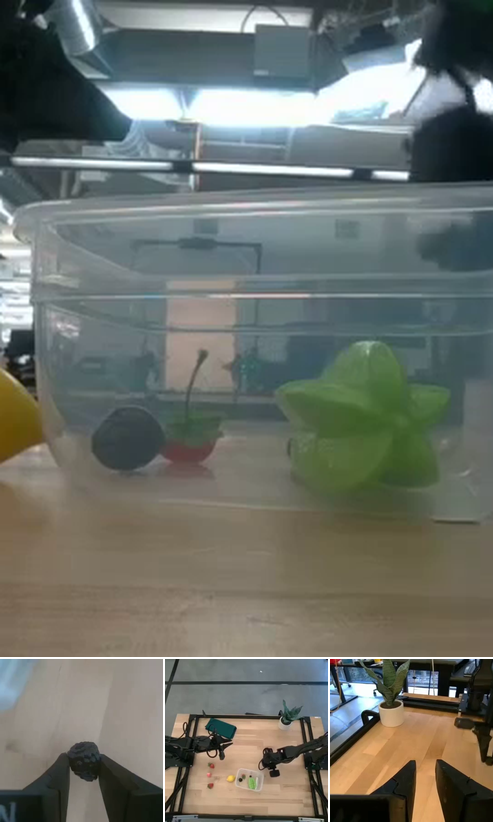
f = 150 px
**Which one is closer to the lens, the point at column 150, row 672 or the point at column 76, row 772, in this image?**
the point at column 76, row 772

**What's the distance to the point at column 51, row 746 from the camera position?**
15.1 cm

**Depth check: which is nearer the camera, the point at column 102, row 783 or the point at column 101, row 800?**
the point at column 102, row 783

